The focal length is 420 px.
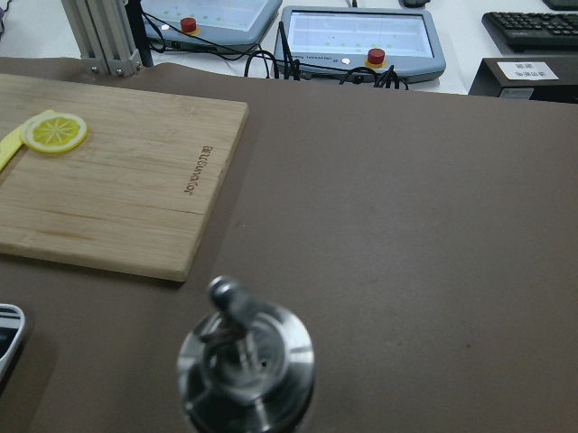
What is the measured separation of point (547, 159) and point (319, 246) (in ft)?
0.948

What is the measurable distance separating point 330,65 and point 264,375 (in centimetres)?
64.0

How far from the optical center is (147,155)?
43.8cm

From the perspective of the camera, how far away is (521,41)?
78.5 cm

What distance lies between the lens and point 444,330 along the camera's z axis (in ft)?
1.110

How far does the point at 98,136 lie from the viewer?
45.5cm

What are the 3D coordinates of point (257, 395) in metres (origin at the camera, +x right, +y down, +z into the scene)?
(-0.012, 0.067, 0.154)

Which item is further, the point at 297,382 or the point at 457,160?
the point at 457,160

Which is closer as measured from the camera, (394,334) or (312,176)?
(394,334)

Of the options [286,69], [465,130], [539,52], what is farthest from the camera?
[539,52]

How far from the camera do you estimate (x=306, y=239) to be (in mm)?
393

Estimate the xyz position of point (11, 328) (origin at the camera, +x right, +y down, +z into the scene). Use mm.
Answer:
(-208, 85, 310)

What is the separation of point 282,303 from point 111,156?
24.1cm

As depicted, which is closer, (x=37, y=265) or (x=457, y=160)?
(x=37, y=265)

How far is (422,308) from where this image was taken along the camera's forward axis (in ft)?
1.148

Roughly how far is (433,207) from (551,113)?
238 mm

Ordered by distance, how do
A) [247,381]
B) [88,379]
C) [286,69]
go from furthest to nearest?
[286,69], [88,379], [247,381]

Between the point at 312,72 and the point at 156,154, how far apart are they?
366 millimetres

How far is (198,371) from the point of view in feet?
0.536

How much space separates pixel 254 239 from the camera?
0.392 metres

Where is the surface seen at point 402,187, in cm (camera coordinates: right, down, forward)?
(11.7, -2.9, 43.7)

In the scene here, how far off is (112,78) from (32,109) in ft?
0.344

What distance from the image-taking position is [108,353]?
322 millimetres
